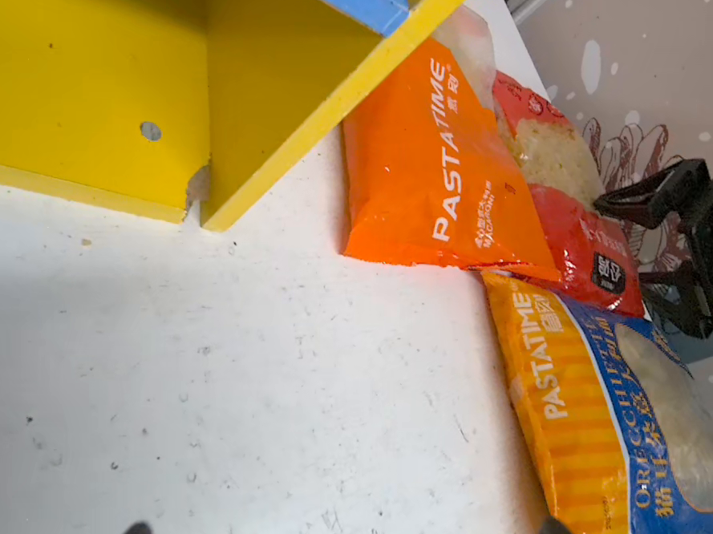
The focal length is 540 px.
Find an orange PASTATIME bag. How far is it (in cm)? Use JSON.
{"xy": [439, 191], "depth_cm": 34.6}
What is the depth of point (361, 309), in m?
0.310
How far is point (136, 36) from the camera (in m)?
0.269
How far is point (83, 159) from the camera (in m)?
0.223
